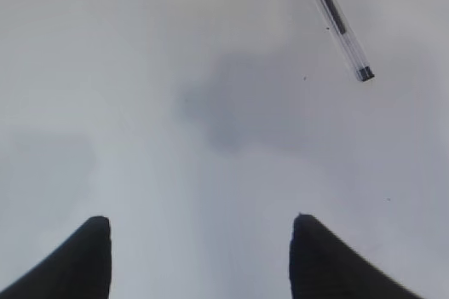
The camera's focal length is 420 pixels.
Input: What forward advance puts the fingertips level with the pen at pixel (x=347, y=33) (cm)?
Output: 20.3
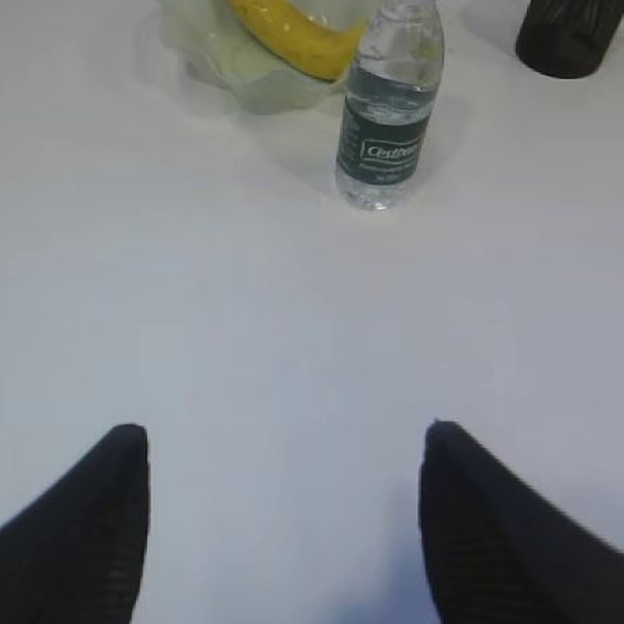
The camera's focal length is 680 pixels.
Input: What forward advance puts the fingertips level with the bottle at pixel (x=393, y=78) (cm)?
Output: 34.5
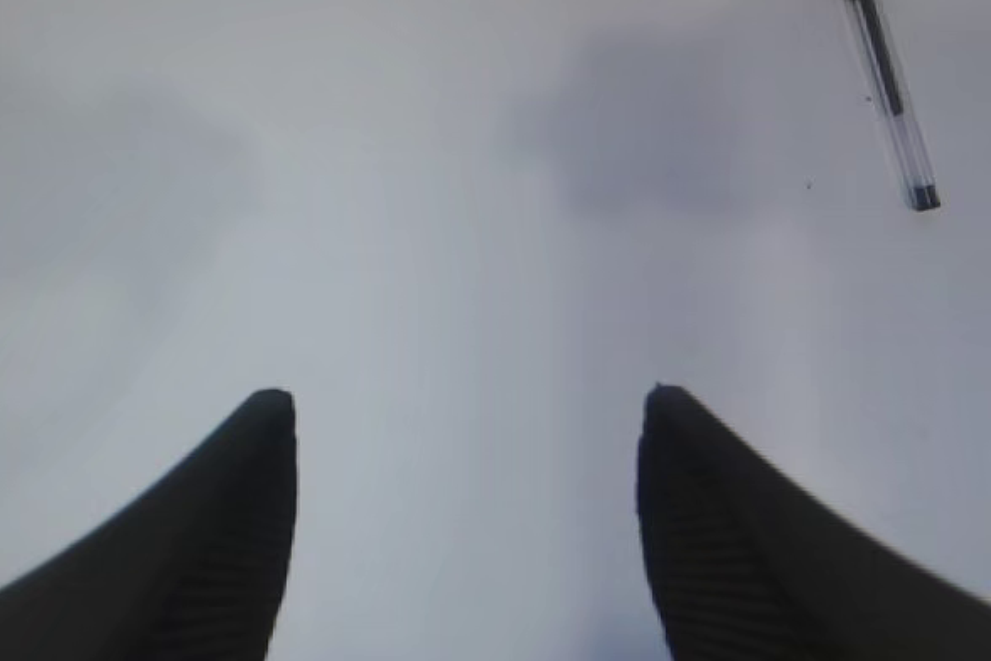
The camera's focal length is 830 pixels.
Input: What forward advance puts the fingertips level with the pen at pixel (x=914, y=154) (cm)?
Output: 20.3
